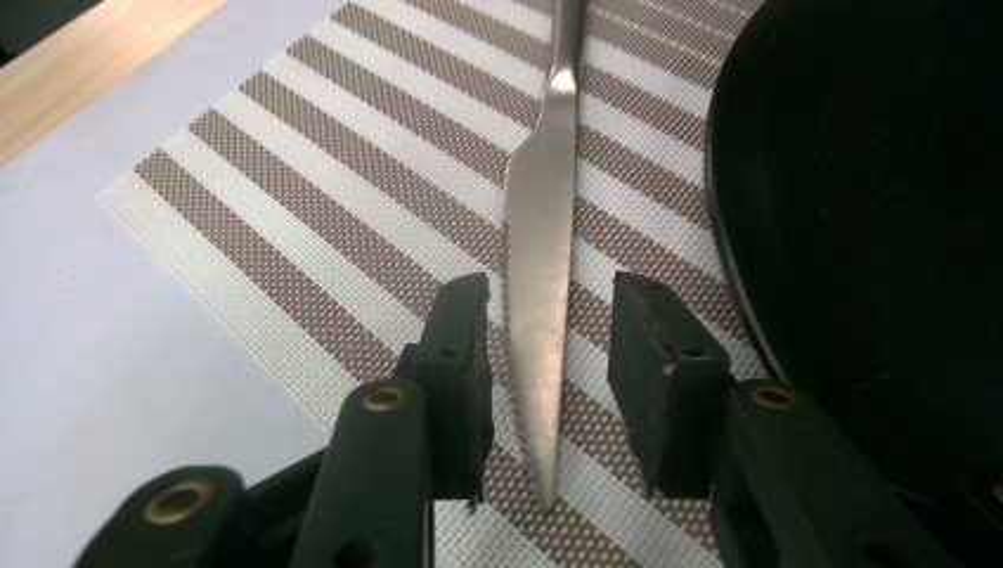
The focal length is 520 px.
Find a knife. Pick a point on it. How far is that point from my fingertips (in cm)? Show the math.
Where the fingertips would meet: at (546, 318), depth ≈ 11.4 cm
Knife: at (540, 176), depth ≈ 15.3 cm
Forward = object depth - fingertip depth = 15.3 - 11.4 = 3.9 cm
Right of the fingertips ≈ 0.2 cm
Down from the fingertips ≈ -3.9 cm
Straight-line distance = √(forward² + right² + down²) = √(3.9² + 0.2² + (-3.9)²) = 5.5 cm
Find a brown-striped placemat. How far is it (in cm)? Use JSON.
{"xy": [311, 207], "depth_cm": 15.9}
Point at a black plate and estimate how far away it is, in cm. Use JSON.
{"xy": [855, 131], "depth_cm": 13.7}
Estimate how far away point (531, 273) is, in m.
0.140
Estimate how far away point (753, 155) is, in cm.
12.5
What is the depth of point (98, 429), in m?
0.135
